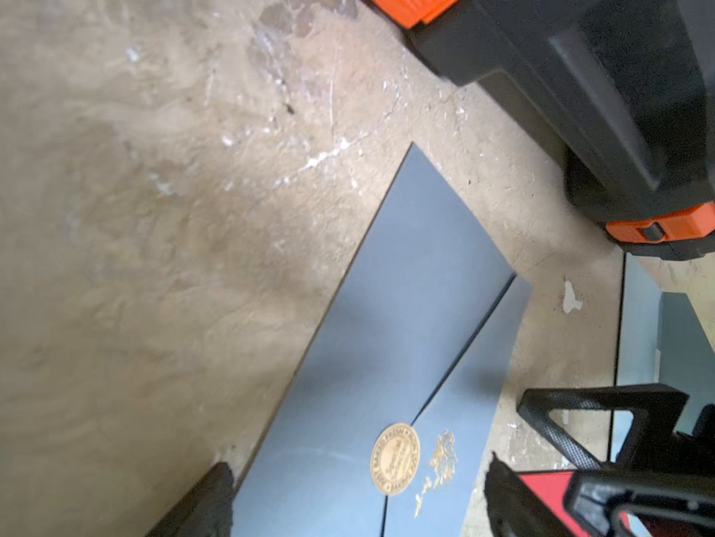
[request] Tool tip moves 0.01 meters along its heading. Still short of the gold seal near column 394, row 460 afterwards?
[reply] Yes
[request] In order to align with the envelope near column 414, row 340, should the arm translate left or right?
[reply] Right
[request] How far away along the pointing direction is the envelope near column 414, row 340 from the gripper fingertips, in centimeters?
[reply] About 5.5 centimeters
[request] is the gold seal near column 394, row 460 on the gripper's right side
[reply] Yes
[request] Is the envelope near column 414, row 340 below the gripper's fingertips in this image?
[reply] No
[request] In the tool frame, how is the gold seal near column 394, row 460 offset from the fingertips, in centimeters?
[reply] Right by 1.3 centimeters, then down by 2.8 centimeters, then forward by 2.8 centimeters
